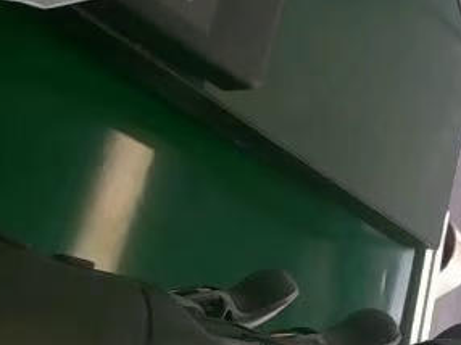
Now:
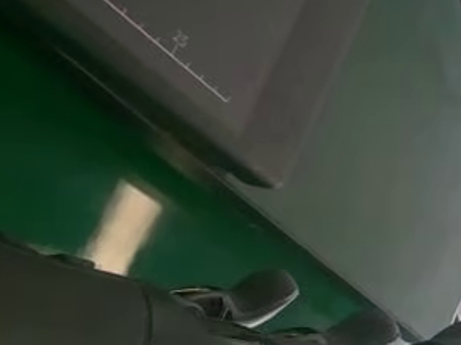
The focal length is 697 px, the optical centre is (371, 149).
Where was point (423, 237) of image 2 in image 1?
[403, 138]
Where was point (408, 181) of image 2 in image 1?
[380, 82]
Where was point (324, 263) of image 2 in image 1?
[312, 167]
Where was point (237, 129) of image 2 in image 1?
[206, 28]
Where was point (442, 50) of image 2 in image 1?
out of view
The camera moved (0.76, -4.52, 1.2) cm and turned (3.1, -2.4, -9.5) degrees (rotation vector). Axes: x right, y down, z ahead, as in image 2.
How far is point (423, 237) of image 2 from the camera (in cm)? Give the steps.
In image 1: (403, 138)
Lens distortion: small
With the camera's turn undone = (403, 138) rotated by (-3.1, 2.4, 9.5) degrees = (430, 183)
Disparity in y = 183 - 237 = -54 px
Pixels from centre = 183 - 149 = 34 px
Depth = (focal length * move down - pixels from centre * move ahead) / disparity = (697 * (-4.52) - 34 * 1.2) / (-54) = (-3150.44 - 40.8) / (-54) = -3191.24 / (-54) = 59.1 cm
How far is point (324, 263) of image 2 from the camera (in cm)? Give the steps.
In image 1: (312, 167)
Lens distortion: small
With the camera's turn undone = (312, 167) rotated by (-3.1, 2.4, 9.5) degrees = (336, 197)
Disparity in y = 197 - 263 = -66 px
Pixels from centre = 197 - 149 = 48 px
Depth = (focal length * move down - pixels from centre * move ahead) / disparity = (697 * (-4.52) - 48 * 1.2) / (-66) = (-3150.44 - 57.6) / (-66) = -3208.04 / (-66) = 48.6 cm
